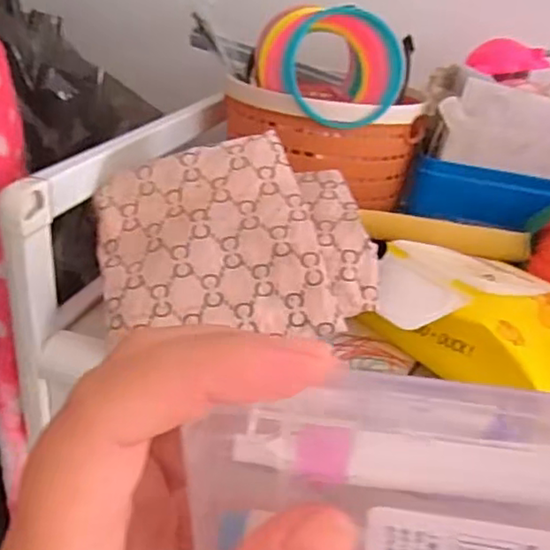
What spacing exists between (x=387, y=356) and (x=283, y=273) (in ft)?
0.297

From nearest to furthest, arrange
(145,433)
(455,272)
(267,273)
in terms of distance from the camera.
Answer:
(145,433) → (267,273) → (455,272)

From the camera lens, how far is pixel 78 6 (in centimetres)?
57.0

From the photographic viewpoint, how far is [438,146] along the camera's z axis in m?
0.510

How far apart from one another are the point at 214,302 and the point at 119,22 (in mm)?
365

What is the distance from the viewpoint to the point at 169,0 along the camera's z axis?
60.6 cm

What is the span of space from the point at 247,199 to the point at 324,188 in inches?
2.22

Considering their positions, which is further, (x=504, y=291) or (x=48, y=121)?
(x=48, y=121)

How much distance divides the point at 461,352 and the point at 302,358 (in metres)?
0.264

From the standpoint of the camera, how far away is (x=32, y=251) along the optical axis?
345 millimetres

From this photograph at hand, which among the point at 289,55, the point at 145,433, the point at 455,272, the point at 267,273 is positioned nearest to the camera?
the point at 145,433

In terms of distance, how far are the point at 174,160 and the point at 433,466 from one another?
0.281 metres

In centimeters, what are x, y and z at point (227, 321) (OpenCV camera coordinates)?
(-2.6, 2.5, 34.3)

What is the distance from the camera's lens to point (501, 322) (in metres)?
0.350

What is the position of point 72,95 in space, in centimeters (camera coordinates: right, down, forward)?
(-16.8, -14.8, 53.1)

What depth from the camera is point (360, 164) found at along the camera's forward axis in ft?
1.654

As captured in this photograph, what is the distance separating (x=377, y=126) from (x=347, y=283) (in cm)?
18.5

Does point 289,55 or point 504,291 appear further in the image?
point 289,55

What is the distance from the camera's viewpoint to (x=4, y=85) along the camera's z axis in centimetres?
38.1

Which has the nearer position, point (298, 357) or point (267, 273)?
point (298, 357)

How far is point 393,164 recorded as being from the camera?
1.689ft

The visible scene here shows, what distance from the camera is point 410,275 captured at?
397 millimetres

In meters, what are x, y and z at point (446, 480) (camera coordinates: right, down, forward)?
(0.037, 0.045, 0.136)
